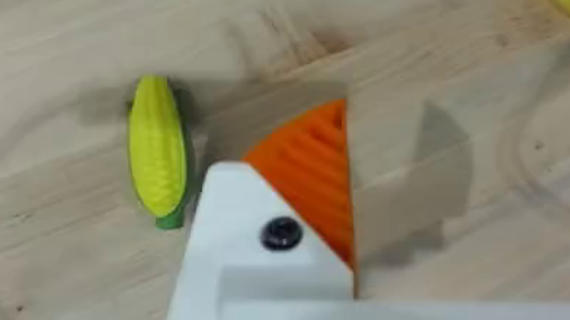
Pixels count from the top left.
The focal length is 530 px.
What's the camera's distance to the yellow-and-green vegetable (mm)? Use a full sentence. The range from the camera to the yellow-and-green vegetable is 314 mm.
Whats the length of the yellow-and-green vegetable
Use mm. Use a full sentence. Tip to tip, the yellow-and-green vegetable measures about 93 mm.
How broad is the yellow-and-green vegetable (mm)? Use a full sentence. The physical width of the yellow-and-green vegetable comes out to 34 mm.
